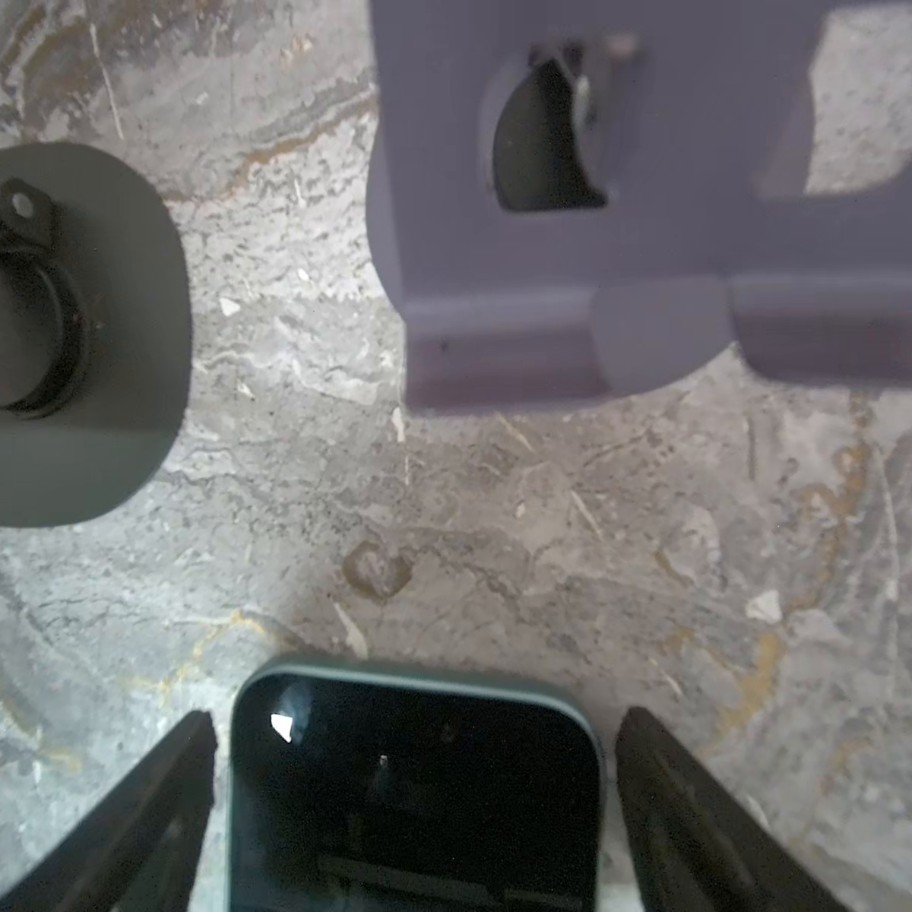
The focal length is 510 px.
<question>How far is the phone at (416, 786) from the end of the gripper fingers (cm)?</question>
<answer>0.9</answer>
